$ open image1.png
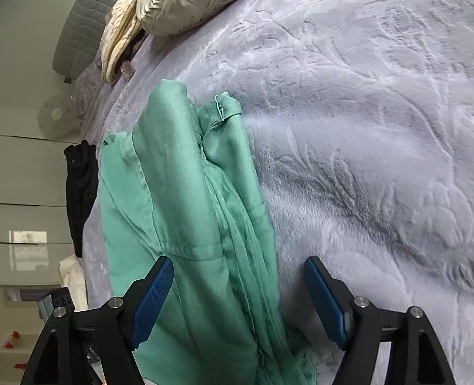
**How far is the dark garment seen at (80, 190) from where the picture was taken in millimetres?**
560

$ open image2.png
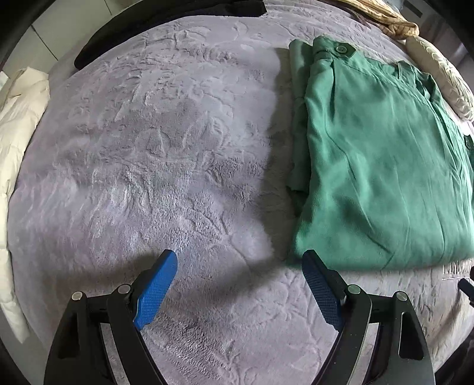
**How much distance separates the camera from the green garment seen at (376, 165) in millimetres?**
164

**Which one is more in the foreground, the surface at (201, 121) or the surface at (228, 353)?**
surface at (228, 353)

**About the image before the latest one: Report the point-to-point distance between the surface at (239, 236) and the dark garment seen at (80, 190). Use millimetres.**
677

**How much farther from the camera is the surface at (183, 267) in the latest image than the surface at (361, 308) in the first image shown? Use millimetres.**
79

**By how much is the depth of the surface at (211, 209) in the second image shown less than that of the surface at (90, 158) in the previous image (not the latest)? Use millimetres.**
446

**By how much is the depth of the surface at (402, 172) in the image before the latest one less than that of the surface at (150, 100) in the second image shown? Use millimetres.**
90

